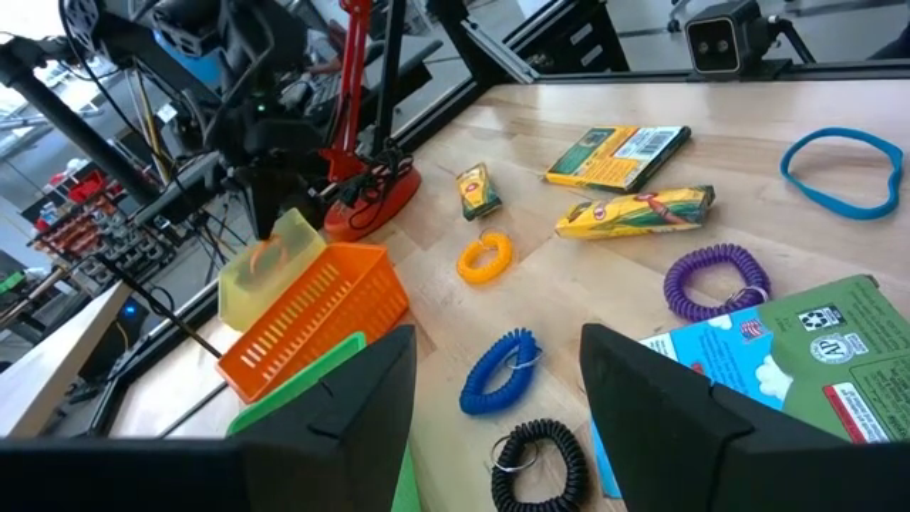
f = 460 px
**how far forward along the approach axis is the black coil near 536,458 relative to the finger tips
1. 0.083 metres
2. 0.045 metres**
1

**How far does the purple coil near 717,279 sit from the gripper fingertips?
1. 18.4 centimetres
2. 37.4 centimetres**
1

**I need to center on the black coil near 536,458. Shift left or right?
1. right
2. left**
1

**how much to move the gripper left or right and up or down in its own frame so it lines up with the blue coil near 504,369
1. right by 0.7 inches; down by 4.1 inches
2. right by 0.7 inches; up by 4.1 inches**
1

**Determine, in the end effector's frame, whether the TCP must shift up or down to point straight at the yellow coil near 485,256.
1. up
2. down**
2

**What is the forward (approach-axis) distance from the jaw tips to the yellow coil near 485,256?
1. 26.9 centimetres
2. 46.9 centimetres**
1

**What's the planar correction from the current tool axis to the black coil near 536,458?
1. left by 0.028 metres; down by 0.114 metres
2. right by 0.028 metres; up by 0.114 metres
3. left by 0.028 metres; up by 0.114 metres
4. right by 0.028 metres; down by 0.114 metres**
4

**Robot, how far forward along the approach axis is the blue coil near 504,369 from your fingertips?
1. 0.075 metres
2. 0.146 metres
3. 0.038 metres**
2

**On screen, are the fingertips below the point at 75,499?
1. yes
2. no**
2

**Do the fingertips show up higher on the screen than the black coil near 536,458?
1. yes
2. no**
1

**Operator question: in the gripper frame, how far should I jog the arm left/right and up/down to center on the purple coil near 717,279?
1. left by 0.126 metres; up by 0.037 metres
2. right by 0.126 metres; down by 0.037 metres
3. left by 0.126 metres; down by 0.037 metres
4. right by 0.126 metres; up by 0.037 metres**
2

